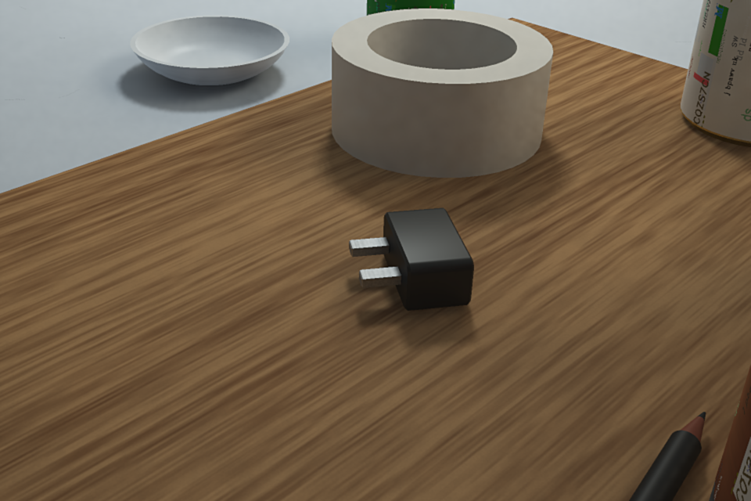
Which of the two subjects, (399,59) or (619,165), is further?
(399,59)

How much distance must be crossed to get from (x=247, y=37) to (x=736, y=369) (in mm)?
372

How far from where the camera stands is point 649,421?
29.8cm

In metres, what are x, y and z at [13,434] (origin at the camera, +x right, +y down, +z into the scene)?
(-0.113, 0.057, 0.285)

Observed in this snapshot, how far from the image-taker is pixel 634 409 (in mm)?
302

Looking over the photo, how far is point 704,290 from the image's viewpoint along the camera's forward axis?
363 millimetres

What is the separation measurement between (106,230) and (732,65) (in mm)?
316

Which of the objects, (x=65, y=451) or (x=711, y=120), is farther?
(x=711, y=120)

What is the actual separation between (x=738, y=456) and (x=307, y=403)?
0.470 feet

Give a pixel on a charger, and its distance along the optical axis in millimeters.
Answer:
(420,259), 338 millimeters

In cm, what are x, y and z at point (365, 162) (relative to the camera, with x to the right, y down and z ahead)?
(-0.5, -4.4, 45.2)

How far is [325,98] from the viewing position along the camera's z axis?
20.47 inches

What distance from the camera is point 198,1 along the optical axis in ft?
2.200

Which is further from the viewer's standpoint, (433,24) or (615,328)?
(433,24)

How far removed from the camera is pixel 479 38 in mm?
492

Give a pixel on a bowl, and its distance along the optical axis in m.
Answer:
(210, 48), 0.574 m

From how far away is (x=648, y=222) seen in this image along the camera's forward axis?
1.340 ft

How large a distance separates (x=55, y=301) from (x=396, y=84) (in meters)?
0.179

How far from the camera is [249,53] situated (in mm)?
567
